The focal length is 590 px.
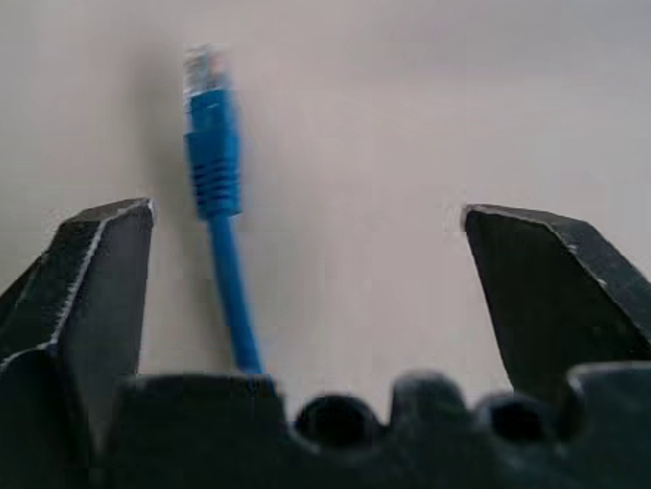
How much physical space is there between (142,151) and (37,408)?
0.312 feet

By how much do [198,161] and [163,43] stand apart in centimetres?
4.3

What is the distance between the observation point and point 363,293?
0.133m

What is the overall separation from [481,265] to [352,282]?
3.8cm

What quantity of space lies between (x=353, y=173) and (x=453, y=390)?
0.311ft

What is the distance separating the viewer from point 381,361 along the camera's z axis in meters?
0.125

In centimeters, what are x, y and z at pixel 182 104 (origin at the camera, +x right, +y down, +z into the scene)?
(-3.8, -3.7, 15.0)

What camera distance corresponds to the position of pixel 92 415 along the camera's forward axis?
65mm

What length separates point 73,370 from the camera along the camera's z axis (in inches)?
2.38

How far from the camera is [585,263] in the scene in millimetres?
72

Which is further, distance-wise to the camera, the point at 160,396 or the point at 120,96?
the point at 120,96

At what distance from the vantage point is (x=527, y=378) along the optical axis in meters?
0.085

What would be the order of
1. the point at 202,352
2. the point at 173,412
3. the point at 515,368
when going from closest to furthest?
the point at 173,412, the point at 515,368, the point at 202,352

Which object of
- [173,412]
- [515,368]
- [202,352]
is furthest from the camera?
[202,352]

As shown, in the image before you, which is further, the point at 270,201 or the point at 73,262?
the point at 270,201

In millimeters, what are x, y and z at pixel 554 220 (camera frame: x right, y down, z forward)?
(31, -3, 82)

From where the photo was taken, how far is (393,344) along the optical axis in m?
0.127

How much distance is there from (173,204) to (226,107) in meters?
0.028

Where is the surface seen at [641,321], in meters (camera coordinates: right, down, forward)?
(0.033, 0.008, 0.065)

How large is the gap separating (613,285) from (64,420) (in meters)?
0.063

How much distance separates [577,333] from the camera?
0.241ft

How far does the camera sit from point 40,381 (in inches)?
2.32

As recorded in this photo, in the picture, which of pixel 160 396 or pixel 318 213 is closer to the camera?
pixel 160 396
